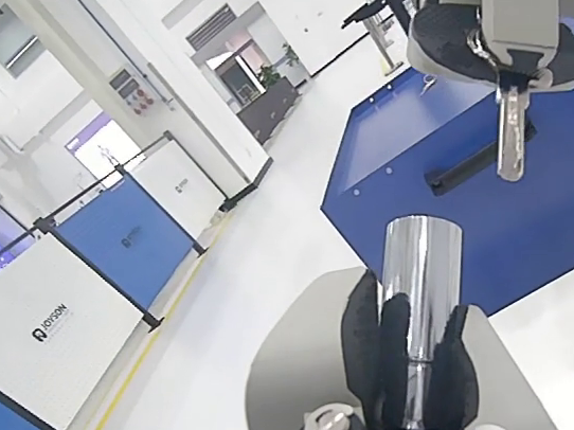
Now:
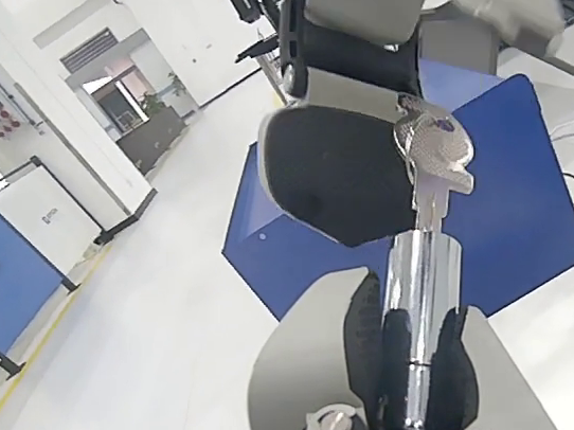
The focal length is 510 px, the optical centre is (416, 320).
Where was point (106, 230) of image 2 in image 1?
[229, 197]
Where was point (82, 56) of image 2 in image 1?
[205, 33]
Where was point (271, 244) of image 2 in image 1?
[365, 198]
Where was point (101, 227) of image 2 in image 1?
[224, 195]
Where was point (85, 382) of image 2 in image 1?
[212, 335]
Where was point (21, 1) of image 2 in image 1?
out of view
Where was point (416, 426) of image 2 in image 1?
moved
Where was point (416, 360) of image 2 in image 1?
moved
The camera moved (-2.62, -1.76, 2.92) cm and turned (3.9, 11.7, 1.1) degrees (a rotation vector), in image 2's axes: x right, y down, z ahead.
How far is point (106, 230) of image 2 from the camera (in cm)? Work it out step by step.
In image 1: (229, 197)
Lens distortion: too large to triangulate
Depth ≈ 600.3 cm
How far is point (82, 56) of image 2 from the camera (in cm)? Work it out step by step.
In image 1: (205, 33)
Lens distortion: too large to triangulate
Depth ≈ 617.7 cm
